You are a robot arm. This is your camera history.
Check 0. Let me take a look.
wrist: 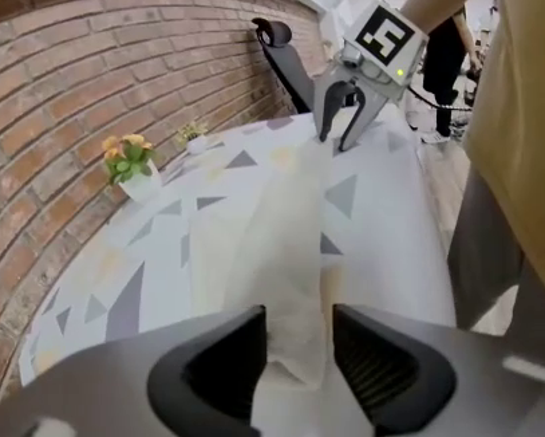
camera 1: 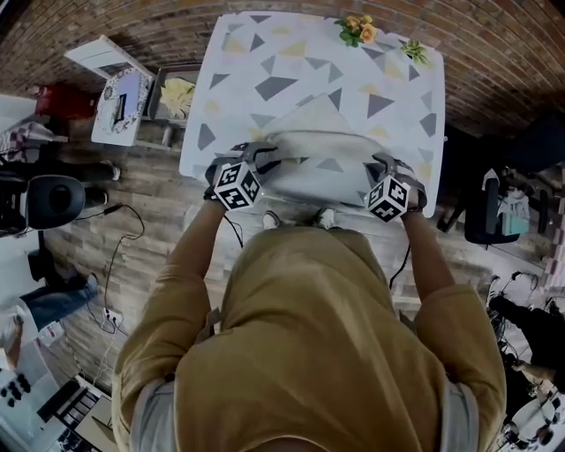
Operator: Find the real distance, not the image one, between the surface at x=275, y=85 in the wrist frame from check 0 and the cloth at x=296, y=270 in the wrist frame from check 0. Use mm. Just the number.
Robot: 1232
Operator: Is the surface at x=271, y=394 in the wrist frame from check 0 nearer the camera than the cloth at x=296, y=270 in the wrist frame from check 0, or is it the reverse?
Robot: surface at x=271, y=394 in the wrist frame from check 0
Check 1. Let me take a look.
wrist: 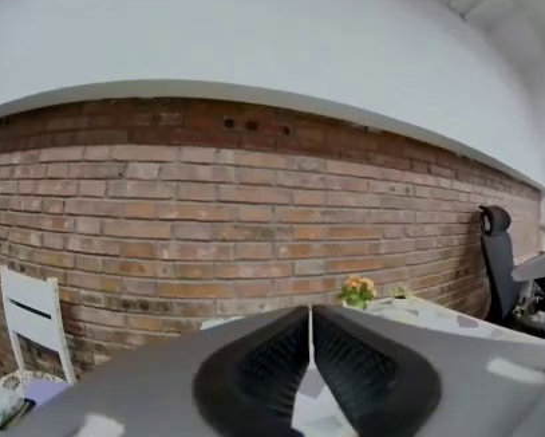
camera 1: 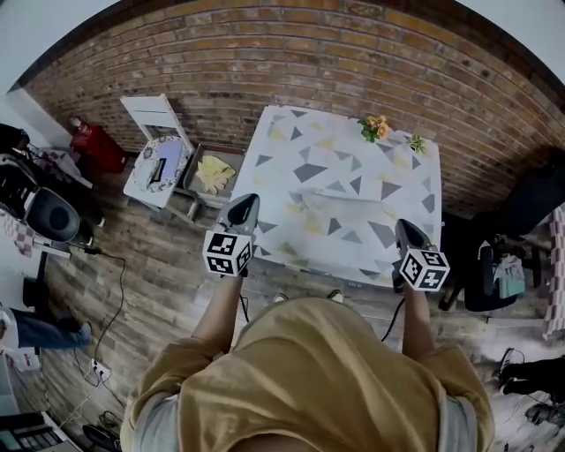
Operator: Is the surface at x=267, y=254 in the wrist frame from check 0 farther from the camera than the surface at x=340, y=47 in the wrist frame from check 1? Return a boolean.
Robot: False
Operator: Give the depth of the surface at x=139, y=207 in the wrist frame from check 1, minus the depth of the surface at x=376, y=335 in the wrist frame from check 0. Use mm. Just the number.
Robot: 507
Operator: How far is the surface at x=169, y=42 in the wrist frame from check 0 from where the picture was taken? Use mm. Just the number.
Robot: 483
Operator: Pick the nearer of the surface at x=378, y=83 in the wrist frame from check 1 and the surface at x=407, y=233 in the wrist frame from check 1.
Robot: surface at x=378, y=83 in the wrist frame from check 1
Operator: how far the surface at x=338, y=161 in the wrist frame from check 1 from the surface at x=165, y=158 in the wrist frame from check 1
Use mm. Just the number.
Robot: 580
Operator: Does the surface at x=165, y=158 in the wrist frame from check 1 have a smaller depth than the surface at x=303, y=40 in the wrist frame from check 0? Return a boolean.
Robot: True
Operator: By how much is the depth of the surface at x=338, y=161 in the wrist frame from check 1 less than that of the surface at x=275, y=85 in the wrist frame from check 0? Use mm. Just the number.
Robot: 382
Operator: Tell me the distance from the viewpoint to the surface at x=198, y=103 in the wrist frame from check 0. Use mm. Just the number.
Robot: 630
